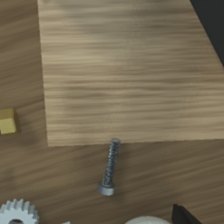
The estimated depth of the bolt seen at (109,170) from the camera is 9 inches.
Measured from the camera, point (42,10) is 8 inches away.
The estimated distance from point (39,29) to the bolt seen at (109,170) is 5 inches.
Relative to the camera, point (105,104) sits at a depth of 9 inches.
Along the camera's viewing axis, point (39,29) is 8 inches out.
